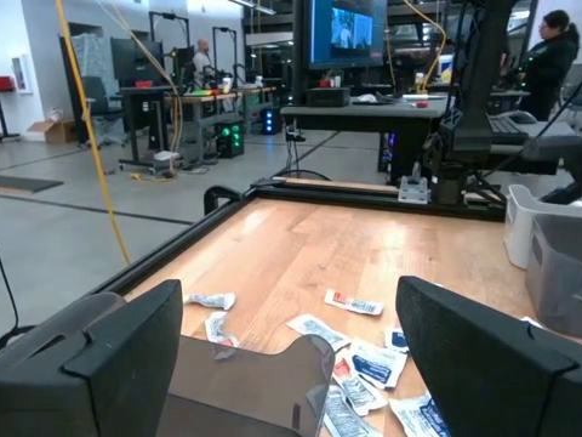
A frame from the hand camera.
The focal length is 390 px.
How far above or below the gripper's pointing line does the white packet at x=308, y=325 sit in the in-hand camera?
A. 17.8 cm down B. 17.8 cm up
=> A.
How big is the sideways gap from the hand to the white packet at x=308, y=325, and which way?
A. 4.7 cm to the left B. 4.7 cm to the right
=> B.
